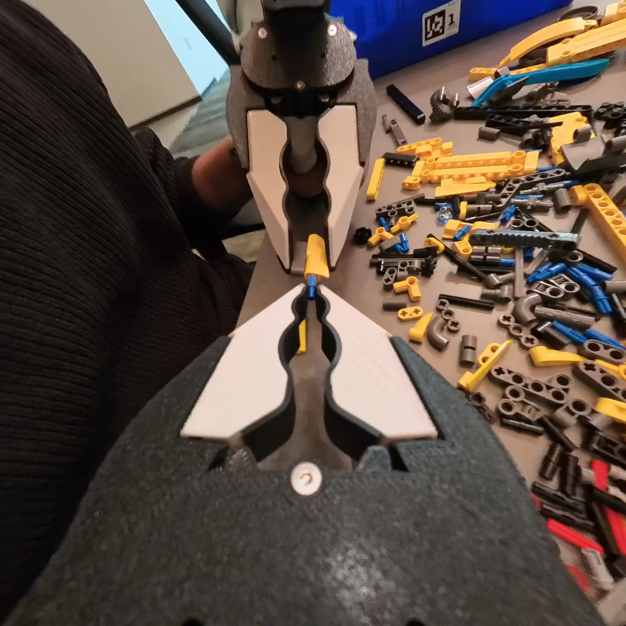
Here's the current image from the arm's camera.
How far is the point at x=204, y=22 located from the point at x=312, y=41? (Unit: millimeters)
913
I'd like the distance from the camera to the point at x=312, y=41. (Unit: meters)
0.165
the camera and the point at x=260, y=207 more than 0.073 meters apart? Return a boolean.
true
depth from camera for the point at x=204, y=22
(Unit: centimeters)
73.7
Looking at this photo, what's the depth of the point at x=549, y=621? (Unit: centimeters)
3.7
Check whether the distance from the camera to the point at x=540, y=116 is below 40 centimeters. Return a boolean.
true
